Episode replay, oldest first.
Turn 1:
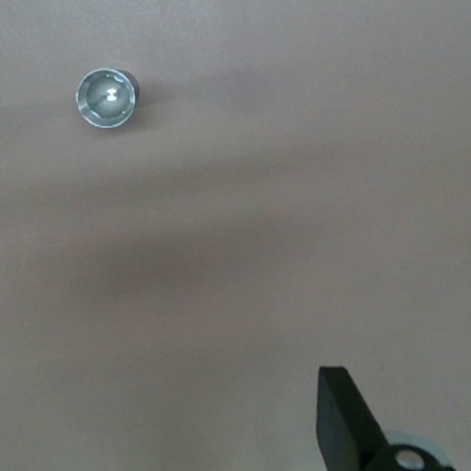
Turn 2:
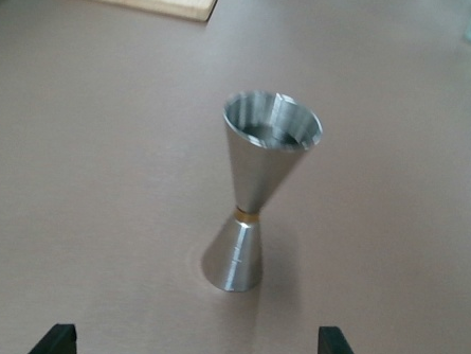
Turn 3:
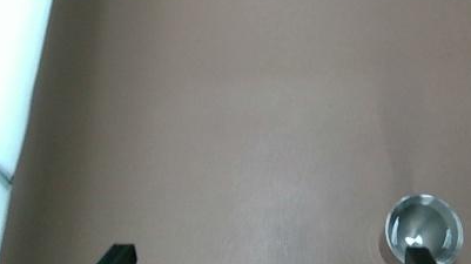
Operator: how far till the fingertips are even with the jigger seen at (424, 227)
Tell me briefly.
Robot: Close to 8.7 inches.
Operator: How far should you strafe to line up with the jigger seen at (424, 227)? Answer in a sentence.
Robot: My estimate is 4.6 inches right.
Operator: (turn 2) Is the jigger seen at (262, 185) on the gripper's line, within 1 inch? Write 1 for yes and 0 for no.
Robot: 0
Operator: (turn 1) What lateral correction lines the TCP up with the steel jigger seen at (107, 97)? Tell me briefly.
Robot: Just about 2.9 inches left.
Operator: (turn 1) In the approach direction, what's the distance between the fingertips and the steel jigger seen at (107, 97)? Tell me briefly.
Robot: 14.7 inches more.
